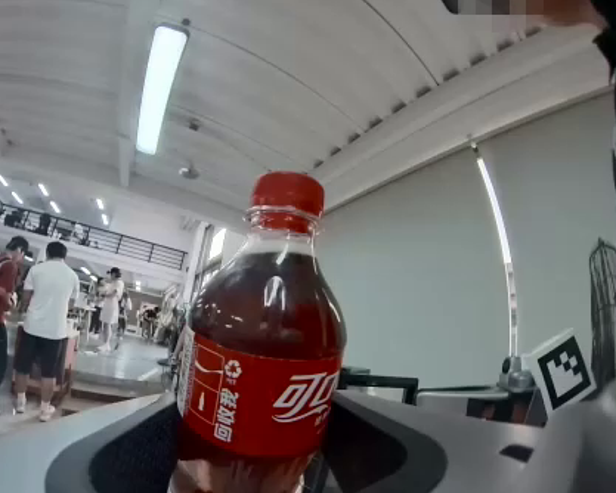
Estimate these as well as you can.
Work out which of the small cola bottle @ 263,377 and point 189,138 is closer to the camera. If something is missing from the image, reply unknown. the small cola bottle @ 263,377
